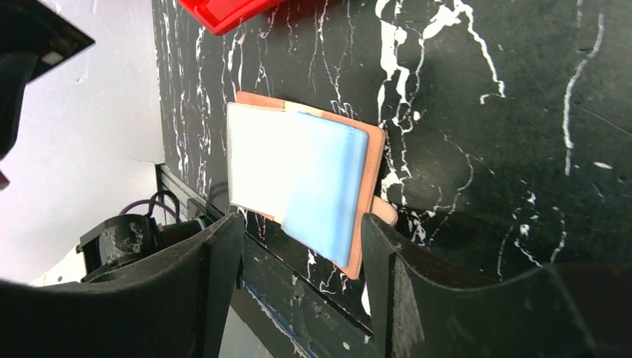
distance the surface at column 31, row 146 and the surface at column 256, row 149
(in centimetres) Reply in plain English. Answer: Taking depth into account, the surface at column 31, row 146 and the surface at column 256, row 149 are 52.3cm apart.
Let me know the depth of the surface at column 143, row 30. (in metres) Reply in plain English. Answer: From the viewpoint of this photo, the surface at column 143, row 30 is 0.602m away.
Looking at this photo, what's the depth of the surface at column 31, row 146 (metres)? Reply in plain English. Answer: Looking through the camera, the surface at column 31, row 146 is about 0.551m away.
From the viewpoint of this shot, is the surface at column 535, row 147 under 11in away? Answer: Yes.
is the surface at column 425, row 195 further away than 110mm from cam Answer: Yes.
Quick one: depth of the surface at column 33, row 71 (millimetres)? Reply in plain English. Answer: Along the camera's viewing axis, the surface at column 33, row 71 is 189mm out.
